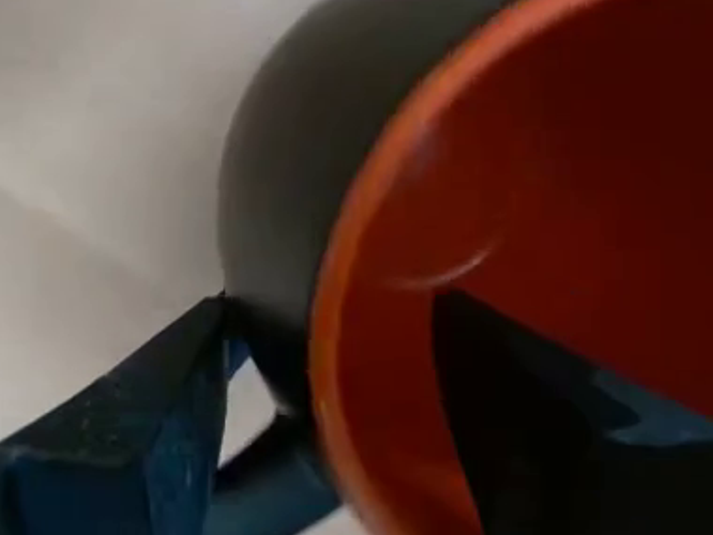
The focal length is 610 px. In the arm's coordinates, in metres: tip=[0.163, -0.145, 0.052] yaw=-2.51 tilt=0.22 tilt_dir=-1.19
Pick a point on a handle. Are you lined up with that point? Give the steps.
Handle: pixel (271, 464)
Spot straight below the gripper: (329, 332)
Error right in the image ≈ -0.011 m
Error up in the image ≈ -0.017 m
Image right, in the arm's axes = (cos(yaw), sin(yaw)) = (cos(-2.51), sin(-2.51)) = (-0.807, -0.590)
Image up, in the arm's axes = (-sin(yaw), cos(yaw)) = (0.590, -0.807)
Move = error right × image right + error up × image up = -0.011 × (-0.807, -0.590) + (-0.017) × (0.590, -0.807) = (-0.001, 0.020) m
New position = tip + move = (0.163, -0.145) + (-0.001, 0.020) = (0.162, -0.125) m
Distance to move = √((-0.001)² + 0.020²) = 0.02002 m
Lined up (within 0.02 m)? 0.02002 ≥ 0.02, so no
